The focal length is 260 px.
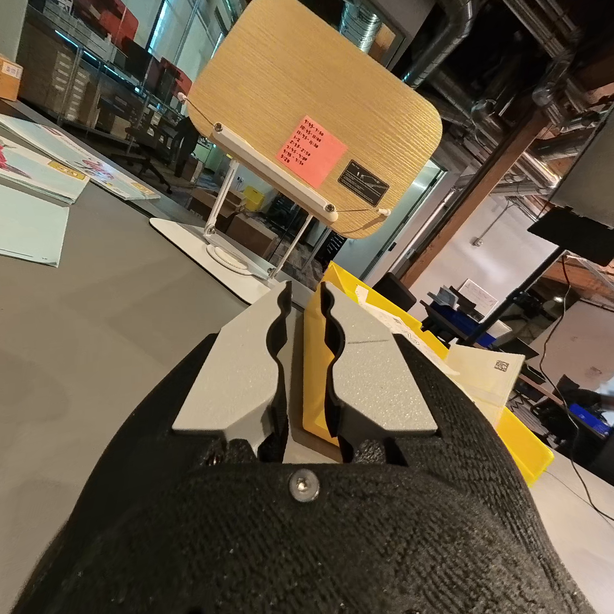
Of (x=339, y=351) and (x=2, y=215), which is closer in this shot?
(x=339, y=351)

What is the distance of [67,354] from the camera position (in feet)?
0.508

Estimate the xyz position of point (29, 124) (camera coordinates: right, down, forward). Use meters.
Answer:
(-0.435, -0.286, 0.404)

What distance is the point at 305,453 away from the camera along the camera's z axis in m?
0.201

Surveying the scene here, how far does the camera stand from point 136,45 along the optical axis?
10.168 ft

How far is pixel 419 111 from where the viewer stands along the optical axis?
38.3cm

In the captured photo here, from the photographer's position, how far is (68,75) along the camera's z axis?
8.356 ft

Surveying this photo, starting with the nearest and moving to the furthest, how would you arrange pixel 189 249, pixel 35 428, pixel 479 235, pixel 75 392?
pixel 35 428 → pixel 75 392 → pixel 189 249 → pixel 479 235

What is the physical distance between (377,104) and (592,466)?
212.8 centimetres

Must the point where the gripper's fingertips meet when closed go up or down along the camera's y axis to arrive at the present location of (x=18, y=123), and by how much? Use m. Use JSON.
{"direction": "up", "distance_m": 0.259}

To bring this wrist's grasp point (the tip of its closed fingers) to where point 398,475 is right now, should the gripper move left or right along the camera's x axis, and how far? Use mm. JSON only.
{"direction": "right", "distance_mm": 19}

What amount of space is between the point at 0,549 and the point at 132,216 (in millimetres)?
376

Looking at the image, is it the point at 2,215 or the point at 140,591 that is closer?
the point at 140,591

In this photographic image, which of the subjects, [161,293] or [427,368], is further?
[161,293]

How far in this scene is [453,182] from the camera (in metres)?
3.756

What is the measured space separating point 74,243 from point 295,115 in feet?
1.080

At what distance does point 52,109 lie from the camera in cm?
262.0

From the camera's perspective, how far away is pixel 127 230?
324 mm

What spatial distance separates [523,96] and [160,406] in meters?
3.929

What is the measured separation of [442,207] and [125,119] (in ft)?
15.835

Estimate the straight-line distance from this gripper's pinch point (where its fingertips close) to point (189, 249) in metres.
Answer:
0.294

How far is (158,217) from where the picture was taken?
16.56 inches

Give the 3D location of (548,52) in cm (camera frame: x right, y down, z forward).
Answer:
(187.7, -198.2, 200.4)

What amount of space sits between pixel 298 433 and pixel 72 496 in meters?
0.142

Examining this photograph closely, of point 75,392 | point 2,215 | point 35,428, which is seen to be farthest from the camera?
point 2,215

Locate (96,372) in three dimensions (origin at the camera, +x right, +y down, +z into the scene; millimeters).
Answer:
(-128, 40, 156)

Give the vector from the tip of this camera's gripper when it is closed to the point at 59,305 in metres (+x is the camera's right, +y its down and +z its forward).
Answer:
(-0.172, 0.013, 0.026)
